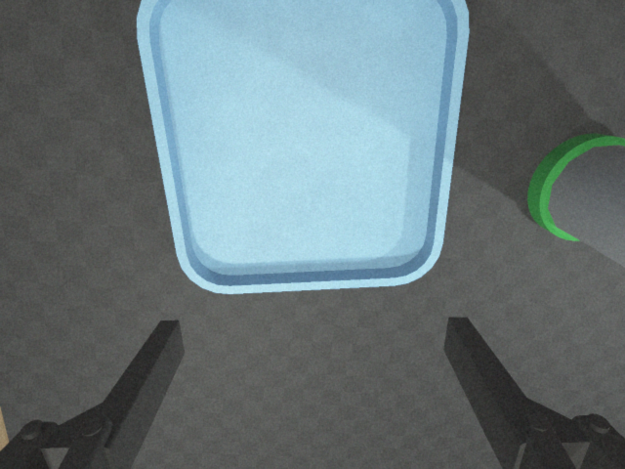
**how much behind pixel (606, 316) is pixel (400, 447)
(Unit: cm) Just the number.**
5.8

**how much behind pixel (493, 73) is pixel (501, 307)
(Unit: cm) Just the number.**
8.5

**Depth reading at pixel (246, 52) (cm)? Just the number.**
26.6

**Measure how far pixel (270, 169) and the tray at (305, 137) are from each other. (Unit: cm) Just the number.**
3.8

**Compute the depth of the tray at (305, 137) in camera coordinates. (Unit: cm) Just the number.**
29.2

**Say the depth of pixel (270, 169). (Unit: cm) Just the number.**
30.0

